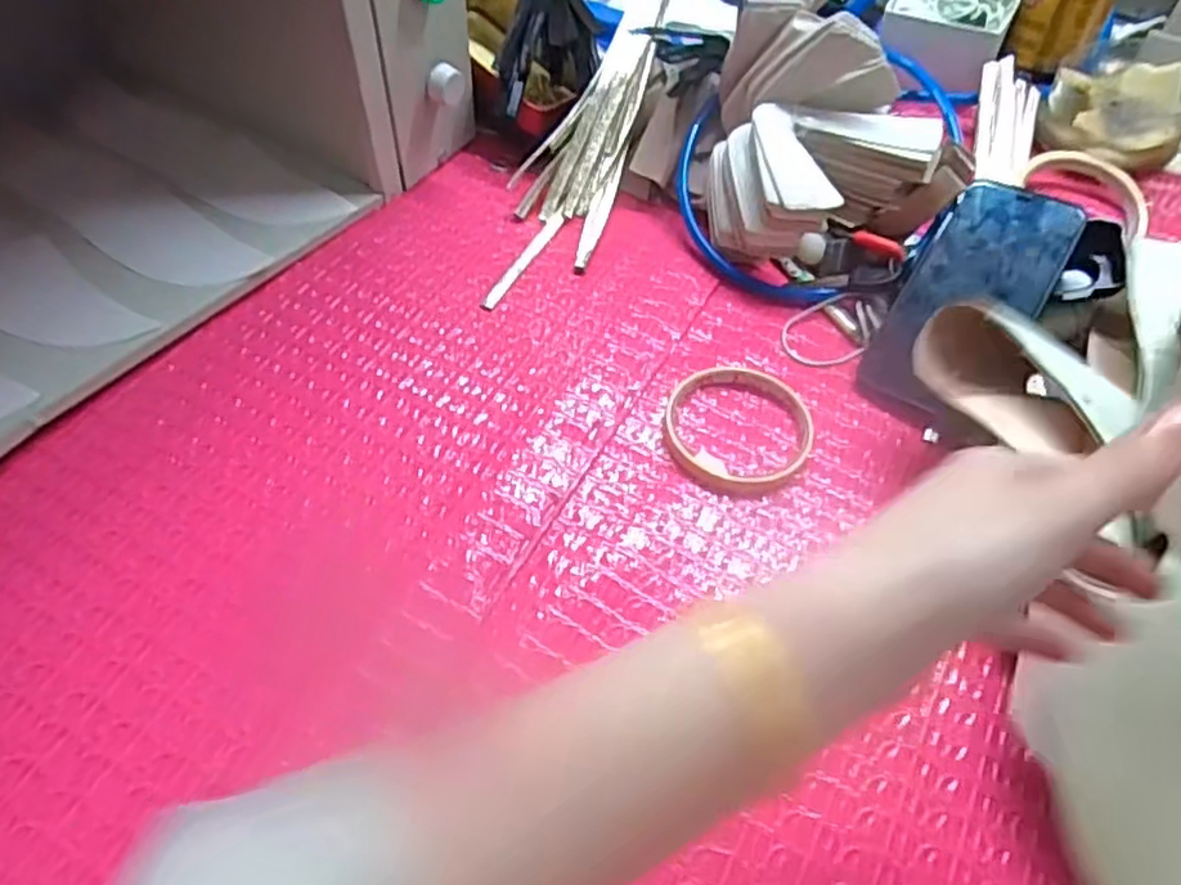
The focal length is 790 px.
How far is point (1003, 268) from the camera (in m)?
0.470
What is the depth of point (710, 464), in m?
0.446
